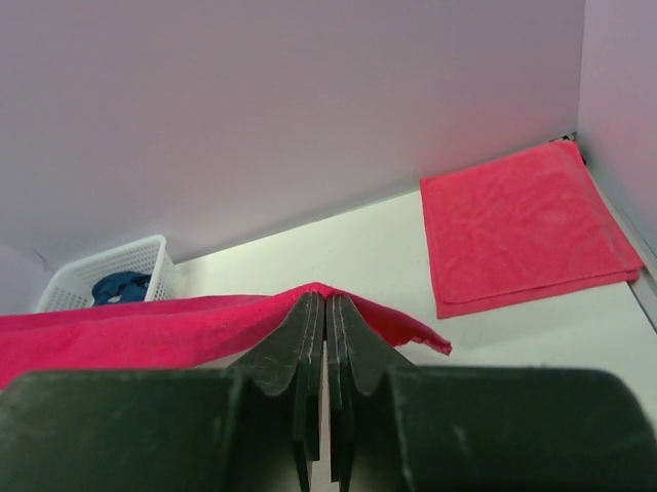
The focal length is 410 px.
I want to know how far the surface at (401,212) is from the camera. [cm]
78.4 centimetres
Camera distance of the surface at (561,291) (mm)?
574 millimetres
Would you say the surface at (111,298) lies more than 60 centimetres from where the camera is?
Yep
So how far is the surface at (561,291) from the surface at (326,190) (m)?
0.456 metres
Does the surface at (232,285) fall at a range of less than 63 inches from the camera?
Yep
